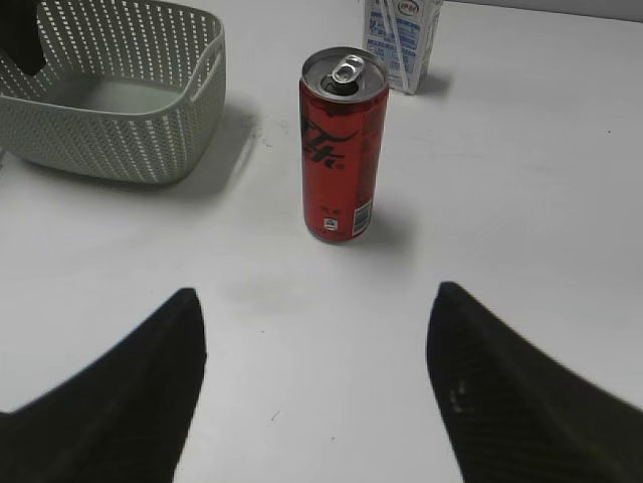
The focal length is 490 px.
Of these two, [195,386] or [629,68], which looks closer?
[195,386]

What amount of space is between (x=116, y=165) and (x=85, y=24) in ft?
0.539

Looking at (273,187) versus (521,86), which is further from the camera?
(521,86)

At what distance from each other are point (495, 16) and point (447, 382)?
23.60 inches

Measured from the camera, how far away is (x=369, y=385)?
1.058ft

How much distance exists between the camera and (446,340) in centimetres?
10.8

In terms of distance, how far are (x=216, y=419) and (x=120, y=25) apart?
367mm

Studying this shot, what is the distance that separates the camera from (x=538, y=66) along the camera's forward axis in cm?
54.0

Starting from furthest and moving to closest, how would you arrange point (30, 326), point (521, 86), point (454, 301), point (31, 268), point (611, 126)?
point (521, 86), point (611, 126), point (31, 268), point (30, 326), point (454, 301)

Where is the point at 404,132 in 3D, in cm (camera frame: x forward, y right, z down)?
(47.5, 7.8, -8.8)

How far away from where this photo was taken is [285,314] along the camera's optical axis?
354mm

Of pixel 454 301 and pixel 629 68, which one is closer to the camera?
pixel 454 301

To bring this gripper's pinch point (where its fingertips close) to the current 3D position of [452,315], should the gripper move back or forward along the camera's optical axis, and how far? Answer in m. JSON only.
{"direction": "back", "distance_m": 0.018}

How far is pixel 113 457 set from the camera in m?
0.069

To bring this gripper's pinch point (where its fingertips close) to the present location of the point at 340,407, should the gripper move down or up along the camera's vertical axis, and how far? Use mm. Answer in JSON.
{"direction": "down", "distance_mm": 91}

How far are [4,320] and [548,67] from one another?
1.828 feet

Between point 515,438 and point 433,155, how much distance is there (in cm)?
39.8

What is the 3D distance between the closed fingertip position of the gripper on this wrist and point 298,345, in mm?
227

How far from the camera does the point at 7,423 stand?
0.068 metres

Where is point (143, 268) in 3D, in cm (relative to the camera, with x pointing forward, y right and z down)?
(37.9, -13.8, 3.4)

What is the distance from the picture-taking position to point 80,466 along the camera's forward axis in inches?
2.34

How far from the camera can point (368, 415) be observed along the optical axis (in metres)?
0.311

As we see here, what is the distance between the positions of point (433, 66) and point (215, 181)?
0.899ft

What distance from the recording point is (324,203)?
352 millimetres

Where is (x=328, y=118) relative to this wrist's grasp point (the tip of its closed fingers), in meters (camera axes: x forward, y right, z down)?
(0.169, 0.004, -0.087)

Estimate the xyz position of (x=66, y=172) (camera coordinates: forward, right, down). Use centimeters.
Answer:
(44.2, -22.9, -4.5)

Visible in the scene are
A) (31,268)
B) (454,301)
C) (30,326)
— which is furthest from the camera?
(31,268)
